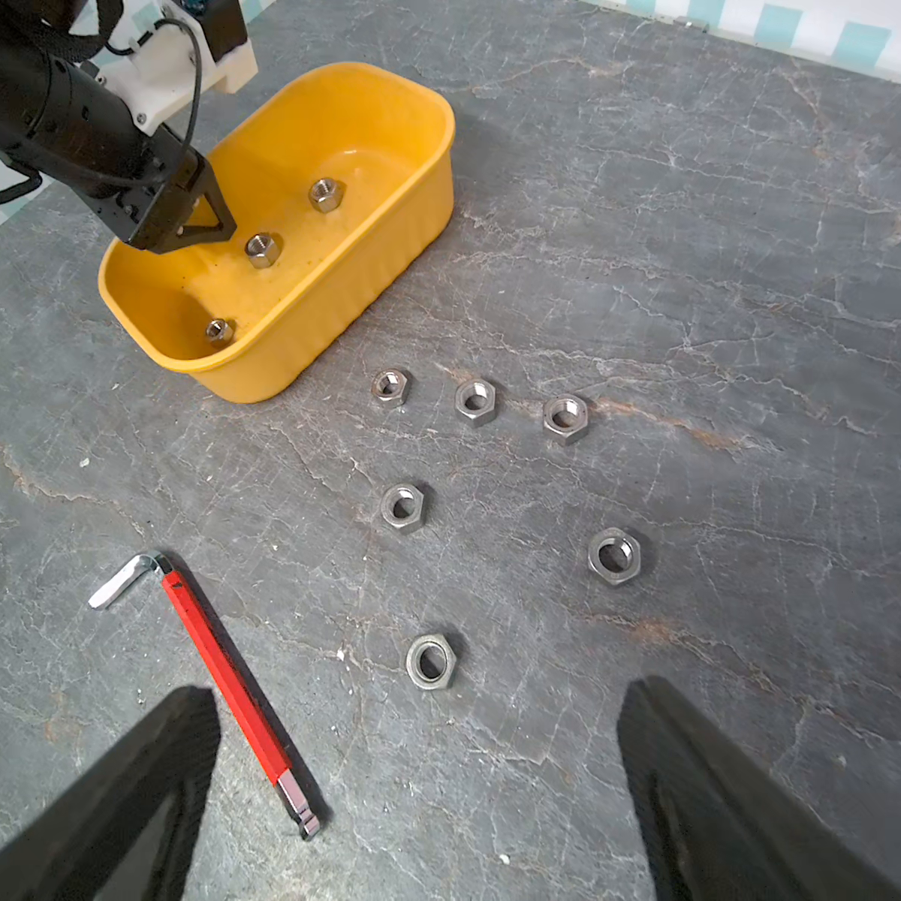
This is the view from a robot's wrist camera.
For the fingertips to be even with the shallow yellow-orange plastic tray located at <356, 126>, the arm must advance 41.8 cm.
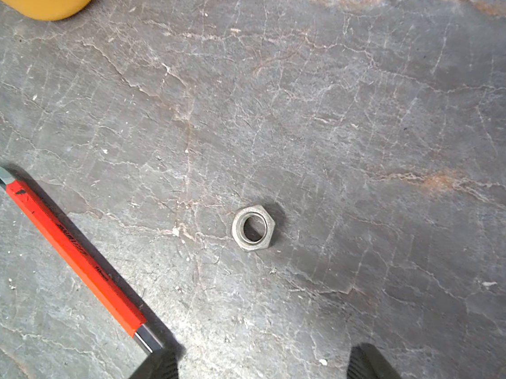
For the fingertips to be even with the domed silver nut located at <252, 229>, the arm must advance 9.1 cm.
